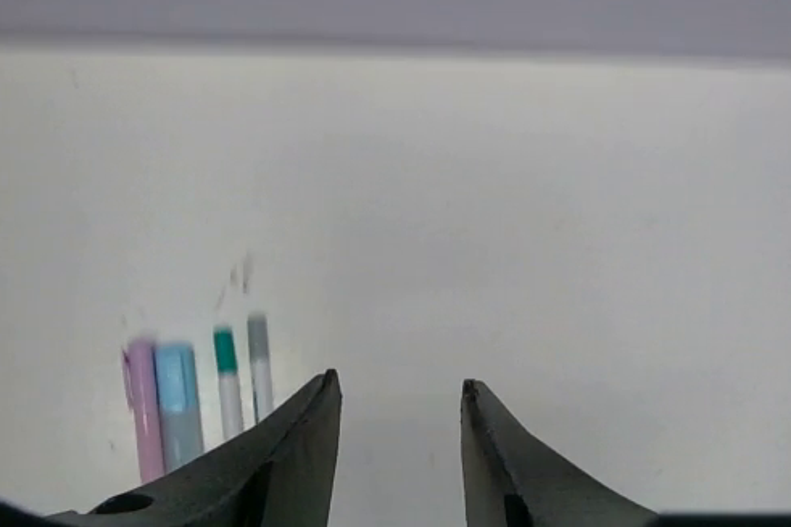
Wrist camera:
Input: From the viewpoint of someone looking back toward the camera, is the white pen located at (231, 418) on their right or left?
Output: right
Input: Treating the picture as a map oriented with south at the top, which is further south: the white pen located at (231, 418) or the grey cap located at (256, 323)?
Output: the grey cap
Input: Once the picture is rotated 180 degrees, which would have the larger top-origin y pixel value, the grey cap located at (256, 323) or the white pen located at (231, 418)?
Output: the grey cap
